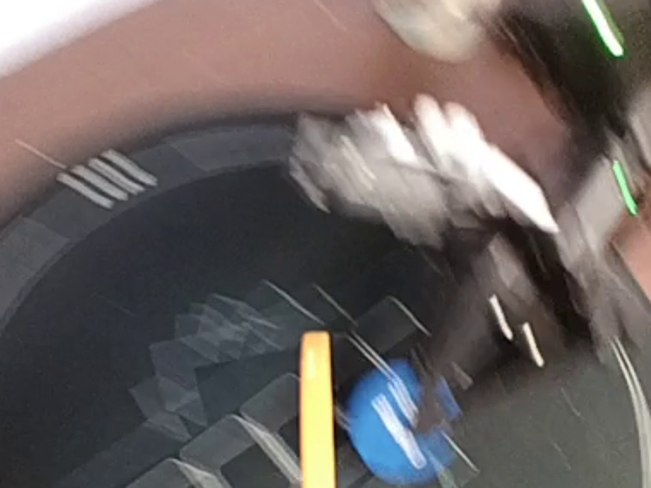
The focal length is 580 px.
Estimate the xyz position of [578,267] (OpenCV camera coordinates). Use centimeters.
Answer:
(9.3, 0.8, 19.9)

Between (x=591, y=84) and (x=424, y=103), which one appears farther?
(x=424, y=103)

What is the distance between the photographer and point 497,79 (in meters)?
0.484

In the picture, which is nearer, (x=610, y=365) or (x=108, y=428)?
(x=108, y=428)

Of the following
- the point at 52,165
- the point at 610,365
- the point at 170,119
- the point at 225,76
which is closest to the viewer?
the point at 610,365

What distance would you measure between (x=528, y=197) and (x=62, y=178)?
0.290 meters

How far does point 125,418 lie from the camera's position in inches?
10.57

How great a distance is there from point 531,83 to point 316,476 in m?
0.487

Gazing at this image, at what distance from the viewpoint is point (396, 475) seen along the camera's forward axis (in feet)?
0.831

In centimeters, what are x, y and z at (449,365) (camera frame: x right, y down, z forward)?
(5.2, 5.1, 23.5)

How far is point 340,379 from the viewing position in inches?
11.67

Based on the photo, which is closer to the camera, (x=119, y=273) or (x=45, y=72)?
(x=119, y=273)

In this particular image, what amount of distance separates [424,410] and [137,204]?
0.218 meters

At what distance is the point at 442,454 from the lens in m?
0.277

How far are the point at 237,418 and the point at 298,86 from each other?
0.270m

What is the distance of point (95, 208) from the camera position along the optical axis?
1.132 feet

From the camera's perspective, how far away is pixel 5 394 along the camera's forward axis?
265 millimetres

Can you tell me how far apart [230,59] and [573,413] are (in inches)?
14.45

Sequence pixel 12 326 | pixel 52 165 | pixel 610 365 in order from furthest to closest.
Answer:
pixel 52 165 → pixel 610 365 → pixel 12 326

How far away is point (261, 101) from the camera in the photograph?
0.426 meters

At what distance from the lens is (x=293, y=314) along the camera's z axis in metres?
0.317

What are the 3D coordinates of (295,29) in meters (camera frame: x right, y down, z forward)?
(-0.026, -0.192, 0.492)
